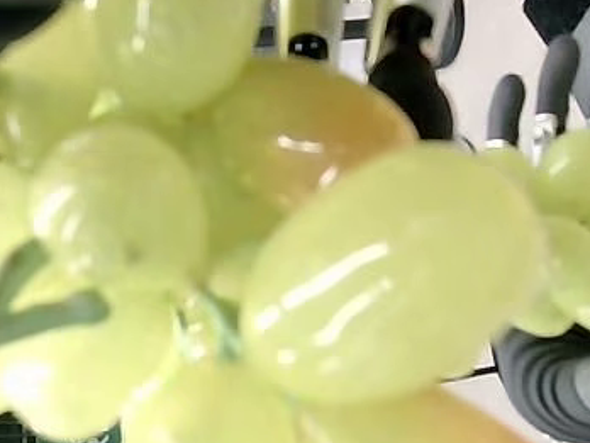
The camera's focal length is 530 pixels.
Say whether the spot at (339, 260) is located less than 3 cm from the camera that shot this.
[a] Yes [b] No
b
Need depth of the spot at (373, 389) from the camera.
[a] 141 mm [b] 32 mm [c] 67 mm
c
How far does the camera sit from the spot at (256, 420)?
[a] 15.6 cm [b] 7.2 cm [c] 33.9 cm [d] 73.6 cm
b
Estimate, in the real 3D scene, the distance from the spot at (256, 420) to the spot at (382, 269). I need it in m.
0.027 m
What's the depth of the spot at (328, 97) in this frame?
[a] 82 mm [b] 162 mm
a
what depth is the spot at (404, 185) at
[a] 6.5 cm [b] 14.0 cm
a
